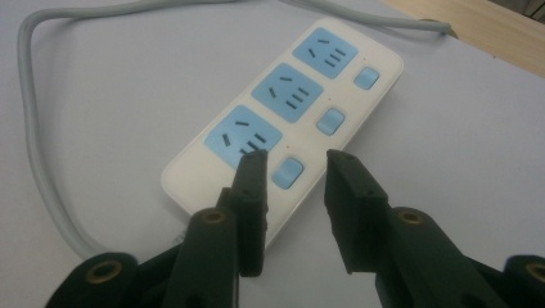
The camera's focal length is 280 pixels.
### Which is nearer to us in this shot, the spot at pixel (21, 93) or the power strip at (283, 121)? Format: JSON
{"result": "power strip at (283, 121)"}

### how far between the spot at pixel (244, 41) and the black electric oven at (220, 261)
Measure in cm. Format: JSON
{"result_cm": null}

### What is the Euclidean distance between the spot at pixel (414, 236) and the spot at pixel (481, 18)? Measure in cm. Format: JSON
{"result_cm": 31.8}

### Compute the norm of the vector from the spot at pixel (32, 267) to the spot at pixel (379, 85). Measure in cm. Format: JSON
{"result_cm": 23.4}

